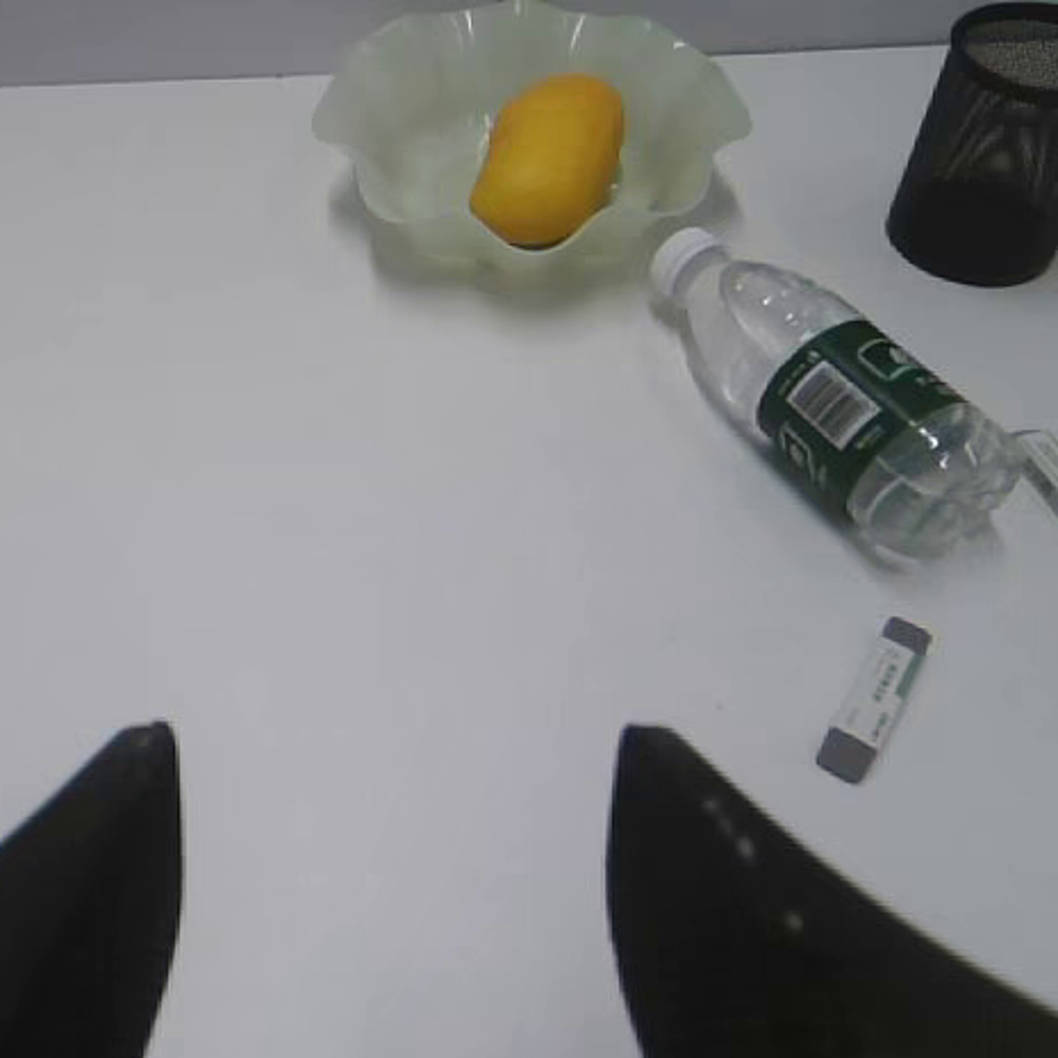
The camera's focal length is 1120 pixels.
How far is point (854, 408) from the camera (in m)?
0.417
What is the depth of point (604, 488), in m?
0.462
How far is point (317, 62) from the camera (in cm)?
68.3
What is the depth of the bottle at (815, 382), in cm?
47.1
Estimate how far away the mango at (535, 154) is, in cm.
55.6
